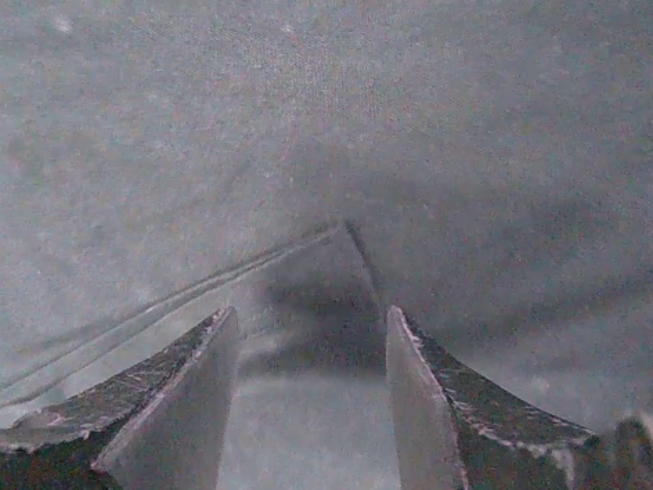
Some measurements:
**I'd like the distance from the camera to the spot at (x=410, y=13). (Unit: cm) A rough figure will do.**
14cm

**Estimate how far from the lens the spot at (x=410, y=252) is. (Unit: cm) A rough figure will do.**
16cm

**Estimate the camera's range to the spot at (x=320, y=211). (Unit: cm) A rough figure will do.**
16cm

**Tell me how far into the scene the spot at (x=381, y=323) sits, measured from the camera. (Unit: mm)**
171mm

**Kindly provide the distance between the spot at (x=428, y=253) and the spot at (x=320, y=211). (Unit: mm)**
35mm

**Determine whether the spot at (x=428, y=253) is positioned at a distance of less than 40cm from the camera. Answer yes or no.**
yes

